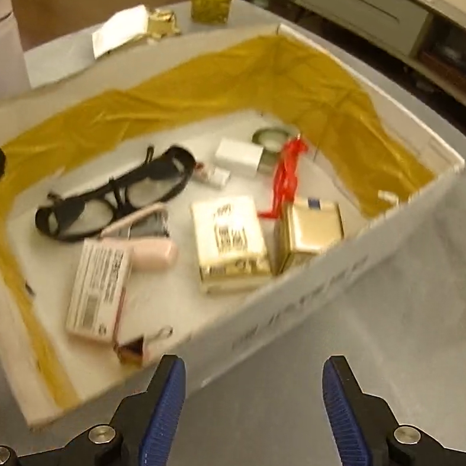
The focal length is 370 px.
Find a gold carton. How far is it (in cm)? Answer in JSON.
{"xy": [230, 239], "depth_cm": 27.7}
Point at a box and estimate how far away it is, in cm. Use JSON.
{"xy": [193, 89], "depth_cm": 31.4}
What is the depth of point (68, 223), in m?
0.267
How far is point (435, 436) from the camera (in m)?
0.247
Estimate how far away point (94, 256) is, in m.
0.245
